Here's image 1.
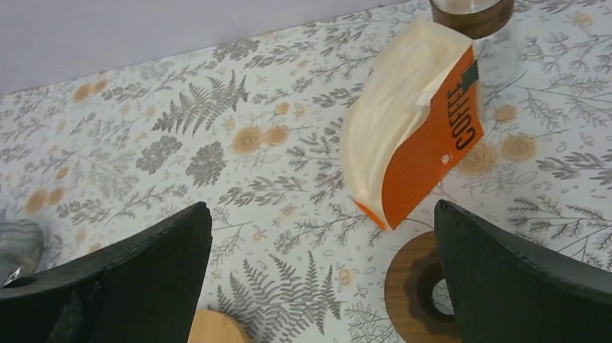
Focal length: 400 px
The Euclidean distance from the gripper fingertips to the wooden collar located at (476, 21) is 25.1 centimetres.
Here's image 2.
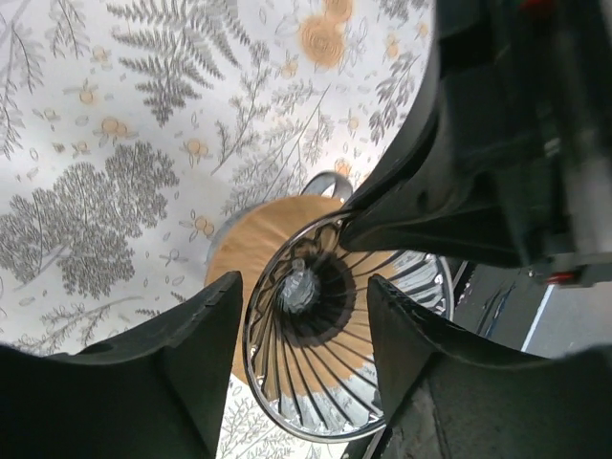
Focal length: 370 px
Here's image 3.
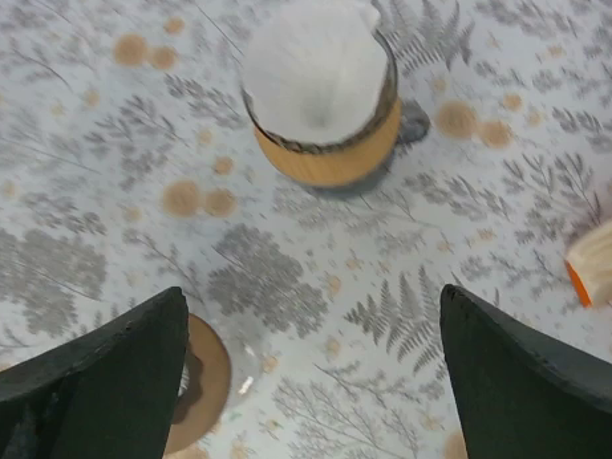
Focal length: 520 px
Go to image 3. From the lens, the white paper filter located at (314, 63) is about 36.0 centimetres away.
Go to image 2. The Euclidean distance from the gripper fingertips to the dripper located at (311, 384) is 7.9 centimetres.
